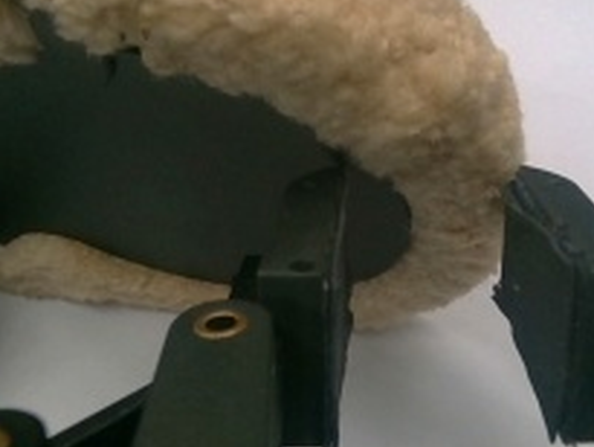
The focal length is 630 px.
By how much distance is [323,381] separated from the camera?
7.3 centimetres

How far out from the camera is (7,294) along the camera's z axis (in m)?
0.190

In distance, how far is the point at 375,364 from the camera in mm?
167

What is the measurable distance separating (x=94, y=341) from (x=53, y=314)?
1.6cm

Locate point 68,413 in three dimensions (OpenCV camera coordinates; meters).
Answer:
(-0.054, 0.045, 0.163)

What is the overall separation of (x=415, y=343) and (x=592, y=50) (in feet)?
0.556

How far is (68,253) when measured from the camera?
17.2cm

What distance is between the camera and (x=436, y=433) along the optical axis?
0.503 feet

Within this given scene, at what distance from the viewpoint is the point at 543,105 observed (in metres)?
0.234

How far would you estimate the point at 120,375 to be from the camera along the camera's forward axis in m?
0.171

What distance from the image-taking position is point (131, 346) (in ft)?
0.578

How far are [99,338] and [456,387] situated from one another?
0.095m

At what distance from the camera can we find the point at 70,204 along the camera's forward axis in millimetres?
155

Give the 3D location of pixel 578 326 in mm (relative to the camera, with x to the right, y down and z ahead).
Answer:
(33, 12, 71)

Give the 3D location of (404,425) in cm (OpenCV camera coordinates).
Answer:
(2.7, 4.9, 15.5)
